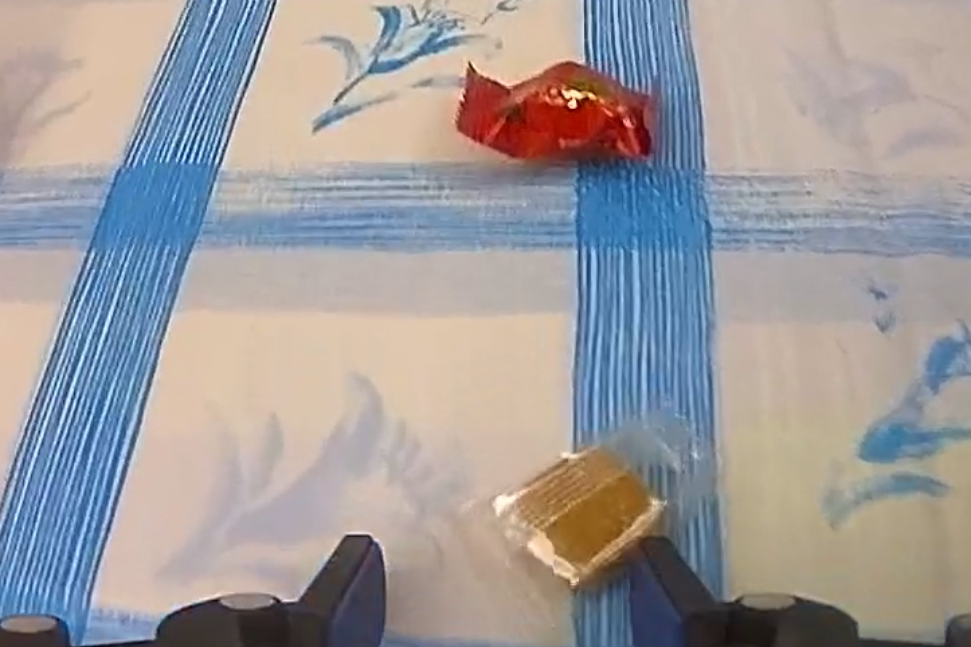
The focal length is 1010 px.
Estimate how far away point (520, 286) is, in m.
0.21
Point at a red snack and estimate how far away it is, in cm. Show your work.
Position in the image: (576, 116)
Opposite edges: (458, 110), (652, 110)
Size in the image = 652 - 458 = 194 px
Physical size: about 4.4 cm
Distance from the camera = focal length * physical size / size in the image = 1010 * 4.4 / 194 = 22.9 cm
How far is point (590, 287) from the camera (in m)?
0.21
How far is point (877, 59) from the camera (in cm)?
25.3
